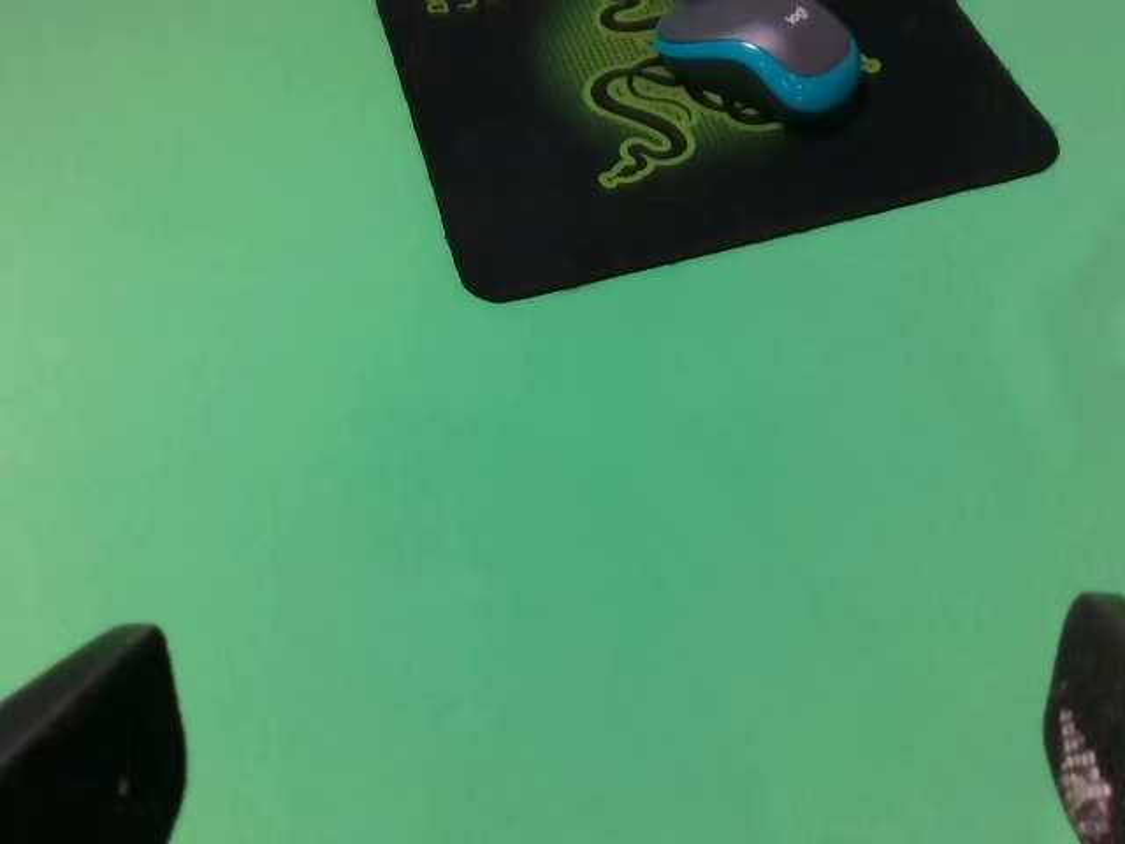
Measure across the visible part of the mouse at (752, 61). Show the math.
Real size ≈ 8.8 cm
Edges: (663, 61), (860, 61)
Size in pixels = 860 - 663 = 197 px
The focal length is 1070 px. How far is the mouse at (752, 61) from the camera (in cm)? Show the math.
Distance = focal length · real size / size in pixels = 1070 · 8.8 / 197 = 47.8 cm
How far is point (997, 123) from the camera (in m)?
0.495
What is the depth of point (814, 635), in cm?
36.7
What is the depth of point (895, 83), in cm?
50.8
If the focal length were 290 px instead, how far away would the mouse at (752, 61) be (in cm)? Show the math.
Distance = focal length · real size / size in pixels = 290 · 8.8 / 197 = 13.0 cm
